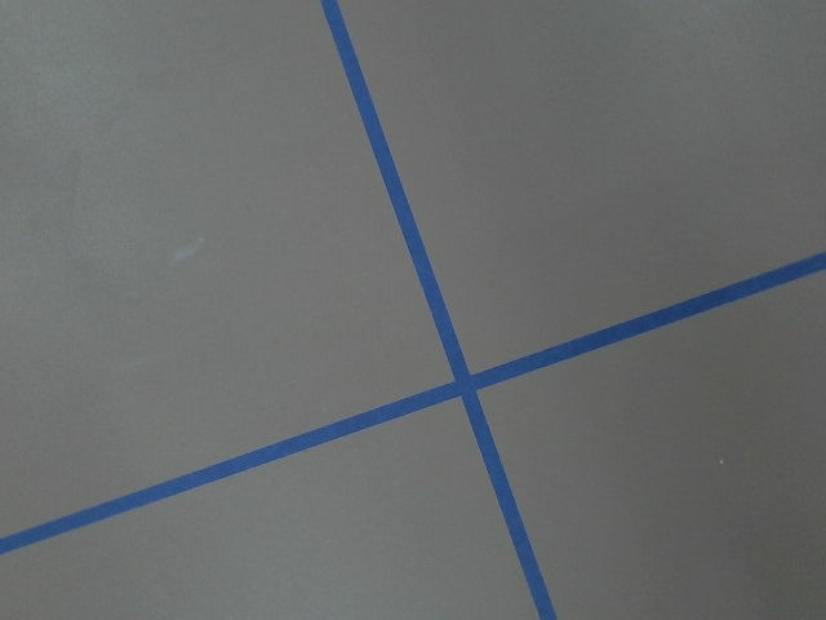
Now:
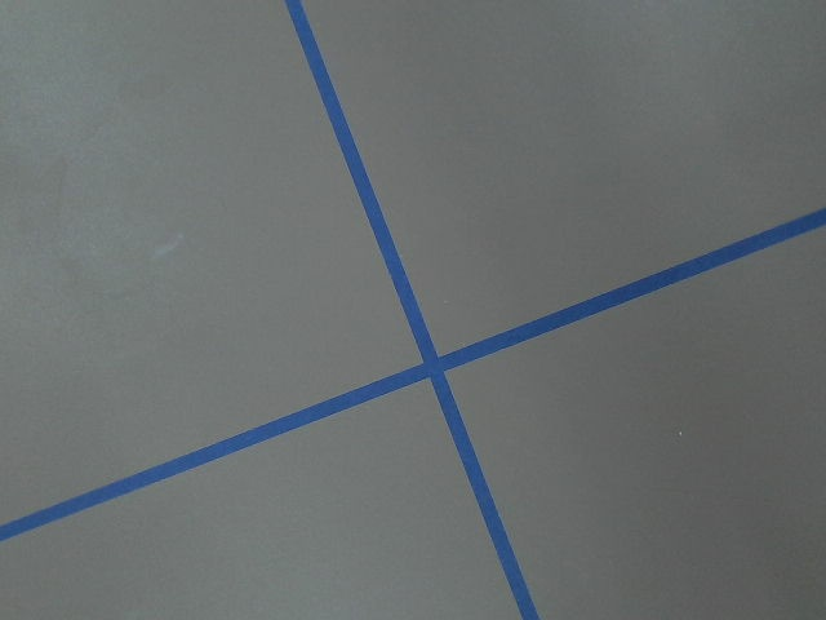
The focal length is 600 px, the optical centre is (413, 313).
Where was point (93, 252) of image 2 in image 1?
[108, 253]
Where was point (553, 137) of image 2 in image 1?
[598, 147]
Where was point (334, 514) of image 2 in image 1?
[357, 535]
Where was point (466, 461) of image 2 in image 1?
[496, 485]
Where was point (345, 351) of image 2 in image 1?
[372, 367]
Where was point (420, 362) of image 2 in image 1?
[451, 380]
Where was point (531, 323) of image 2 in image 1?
[569, 343]
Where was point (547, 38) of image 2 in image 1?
[596, 40]
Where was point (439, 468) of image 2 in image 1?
[468, 491]
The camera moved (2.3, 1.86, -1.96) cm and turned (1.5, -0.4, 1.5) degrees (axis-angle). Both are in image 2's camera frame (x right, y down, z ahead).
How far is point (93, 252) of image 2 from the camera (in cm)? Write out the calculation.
Same point in image 1: (108, 253)
Lens distortion: small
With the camera's turn undone = (108, 253) rotated by (-1.5, 0.4, -1.5) degrees = (113, 277)
Disparity in y = 277 - 252 = 25 px
Pixels from centre = 277 - 313 = -36 px
Depth = (focal length * move down - pixels from centre * move ahead) / disparity = (600 * 1.86 - (-36) * (-1.96)) / 25 = (1116 - 70.56) / 25 = 1045.44 / 25 = 41.8 cm
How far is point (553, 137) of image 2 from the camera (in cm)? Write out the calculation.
Same point in image 1: (598, 147)
Lens distortion: small
With the camera's turn undone = (598, 147) rotated by (-1.5, 0.4, -1.5) degrees = (597, 159)
Disparity in x = 597 - 553 = 44 px
Pixels from centre = 597 - 413 = 184 px
Depth = (focal length * move right - pixels from centre * move ahead) / disparity = (600 * 2.3 - 184 * (-1.96)) / 44 = (1380 - (-360.64)) / 44 = 1740.64 / 44 = 39.6 cm
